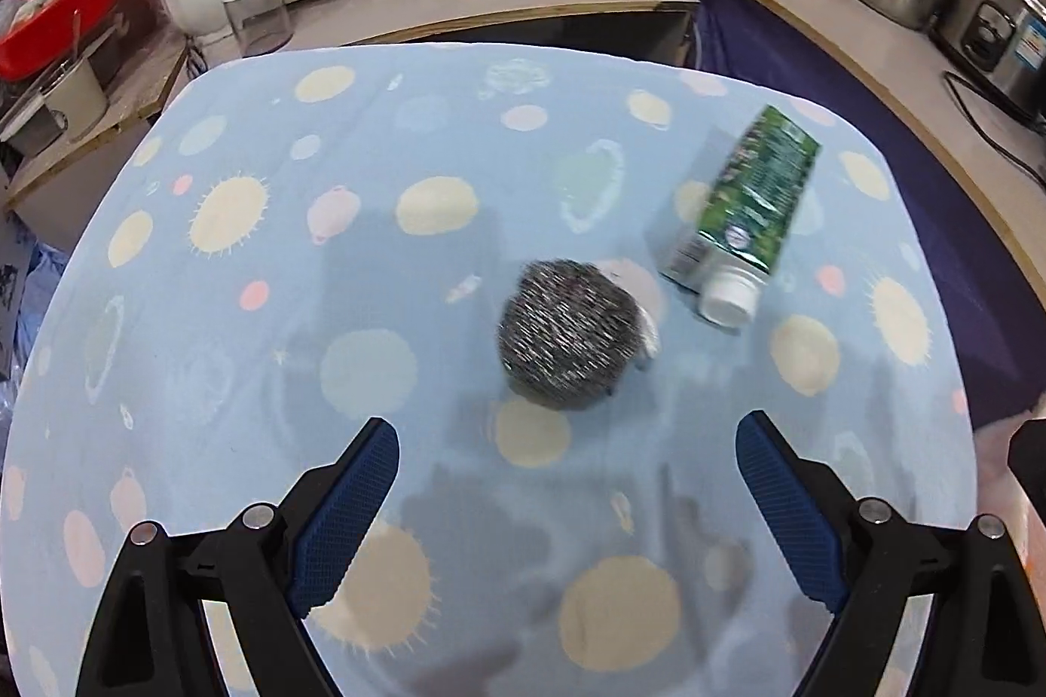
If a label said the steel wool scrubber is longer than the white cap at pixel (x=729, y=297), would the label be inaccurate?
no
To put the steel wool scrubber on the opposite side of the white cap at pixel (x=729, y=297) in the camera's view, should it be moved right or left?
right
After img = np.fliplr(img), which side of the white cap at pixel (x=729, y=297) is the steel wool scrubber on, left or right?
right
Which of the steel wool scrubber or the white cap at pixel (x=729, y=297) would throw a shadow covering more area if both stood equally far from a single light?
the steel wool scrubber
